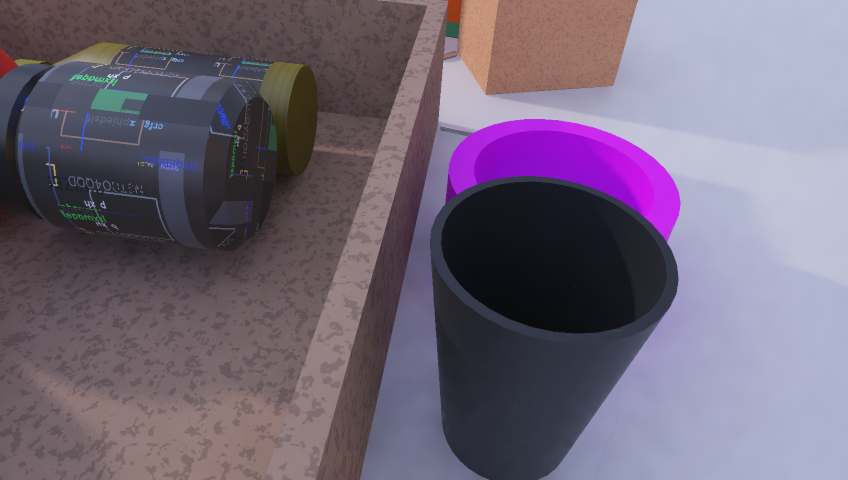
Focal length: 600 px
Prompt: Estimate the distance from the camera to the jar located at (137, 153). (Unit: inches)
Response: 8.8

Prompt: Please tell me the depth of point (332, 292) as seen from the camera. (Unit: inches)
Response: 6.4

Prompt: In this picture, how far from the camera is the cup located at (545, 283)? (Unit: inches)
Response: 8.2

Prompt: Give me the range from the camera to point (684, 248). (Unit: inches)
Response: 11.9

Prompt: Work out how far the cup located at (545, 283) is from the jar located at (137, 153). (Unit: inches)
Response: 6.1

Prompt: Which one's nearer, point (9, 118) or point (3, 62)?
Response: point (9, 118)

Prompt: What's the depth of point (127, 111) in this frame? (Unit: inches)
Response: 8.9

